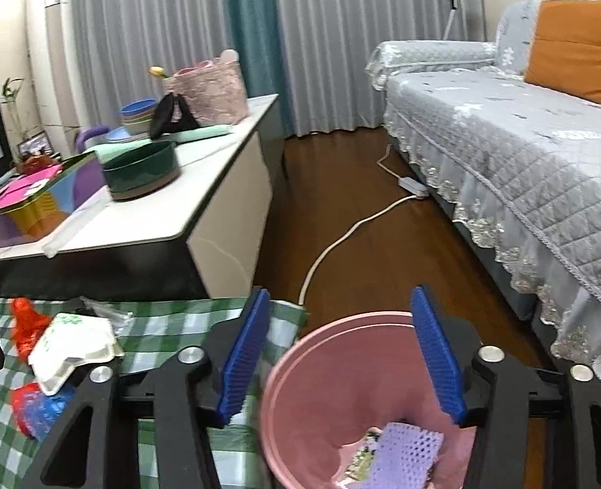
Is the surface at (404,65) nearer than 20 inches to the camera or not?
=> No
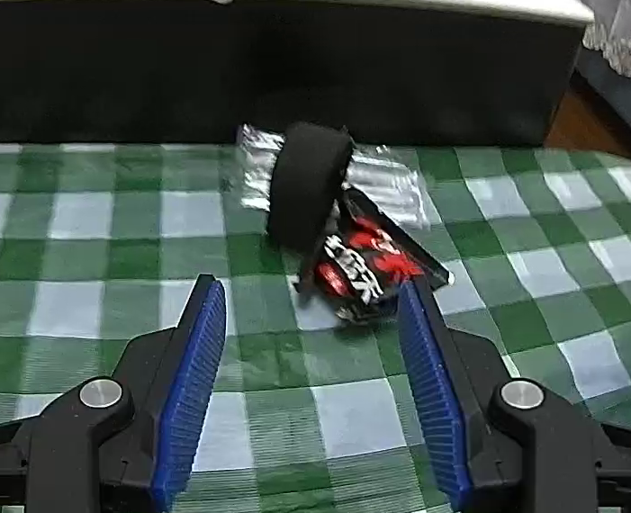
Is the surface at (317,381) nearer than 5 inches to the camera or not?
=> No
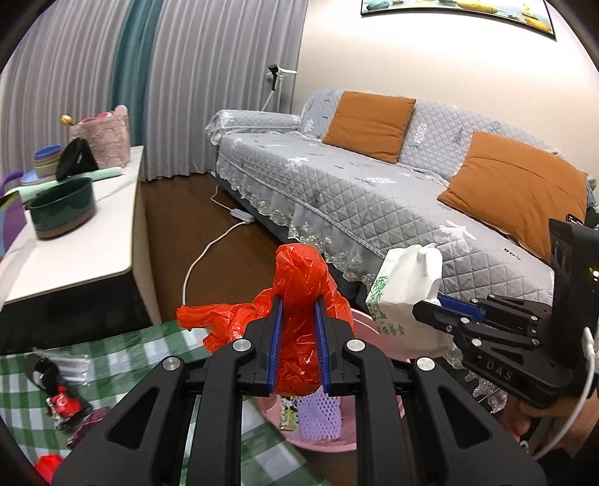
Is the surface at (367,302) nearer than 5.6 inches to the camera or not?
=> No
